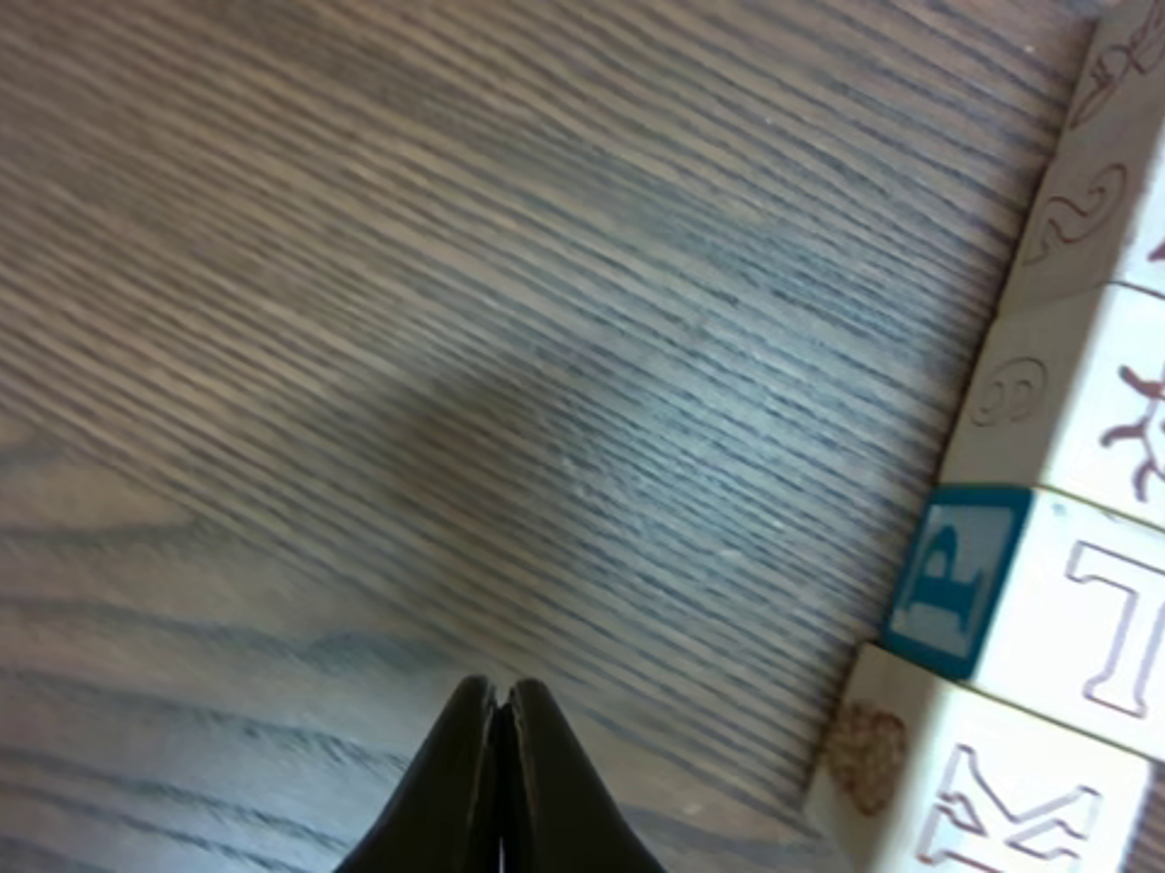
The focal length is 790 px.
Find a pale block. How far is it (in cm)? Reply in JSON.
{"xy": [1069, 609], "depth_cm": 10.6}
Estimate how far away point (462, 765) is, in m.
0.07
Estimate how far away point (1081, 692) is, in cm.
10.5
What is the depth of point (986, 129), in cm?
14.0
